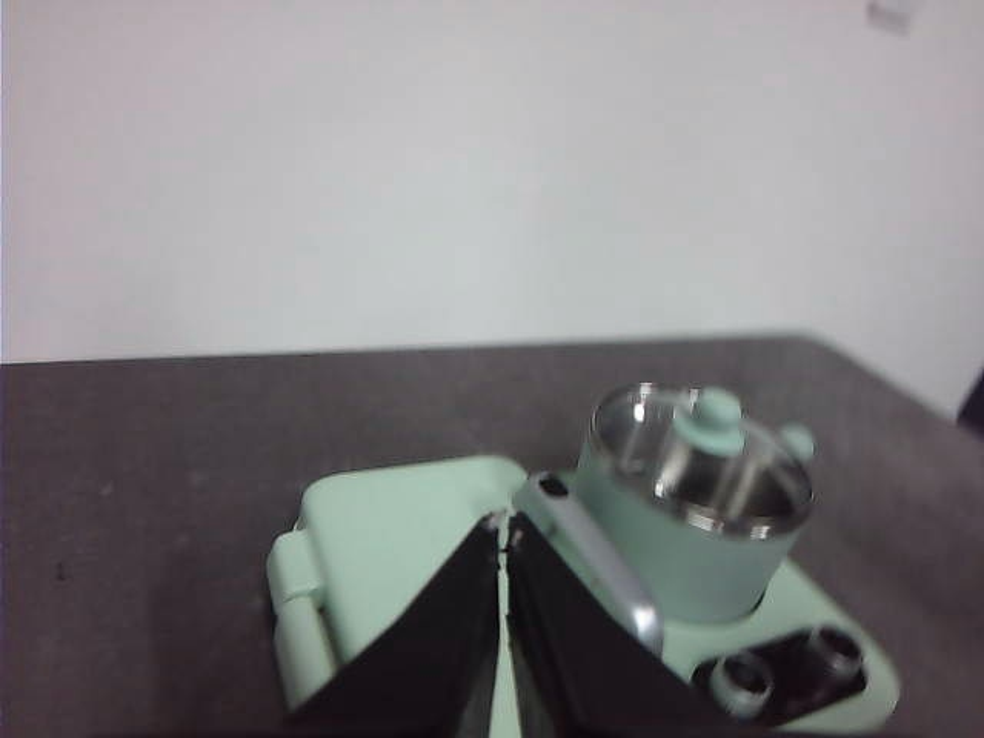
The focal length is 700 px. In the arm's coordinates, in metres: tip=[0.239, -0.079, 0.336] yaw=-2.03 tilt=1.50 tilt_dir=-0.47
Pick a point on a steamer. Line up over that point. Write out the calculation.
Steamer: at (692, 538)
Where the gripper would land: below the picture
Gap right in the picture ≈ 0.144 m
Gap up in the picture ≈ 0.246 m
Picture right, in the arm's axes = (cos(yaw), sin(yaw)) = (cos(-2.03), sin(-2.03)) = (-0.443, -0.896)
Picture up, in the arm's axes = (-sin(yaw), cos(yaw)) = (0.896, -0.443)
Move = gap right × picture right + gap up × picture up = 0.144 × (-0.443, -0.896) + 0.246 × (0.896, -0.443) = (0.157, -0.238) m
Target = tip + move = (0.239, -0.079) + (0.157, -0.238) = (0.396, -0.317) m
Length of the move = √(0.157² + (-0.238)²) = 0.285 m
Lined up to begin with (within 0.02 m)? 0.285 ≥ 0.02, so no
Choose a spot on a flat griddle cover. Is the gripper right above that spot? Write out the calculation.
Flat griddle cover: at (392, 531)
Where the gripper would land: below the picture
Gap right in the picture ≈ -0.038 m
Gap up in the picture ≈ 0.258 m
Picture right, in the arm's axes = (cos(yaw), sin(yaw)) = (cos(-2.03), sin(-2.03)) = (-0.443, -0.896)
Picture up, in the arm's axes = (-sin(yaw), cos(yaw)) = (0.896, -0.443)
Move = gap right × picture right + gap up × picture up = -0.038 × (-0.443, -0.896) + 0.258 × (0.896, -0.443) = (0.248, -0.080) m
Target = tip + move = (0.239, -0.079) + (0.248, -0.080) = (0.487, -0.159) m
Length of the move = √(0.248² + (-0.080)²) = 0.261 m
Lined up (within 0.02 m)? 0.261 ≥ 0.02, so no
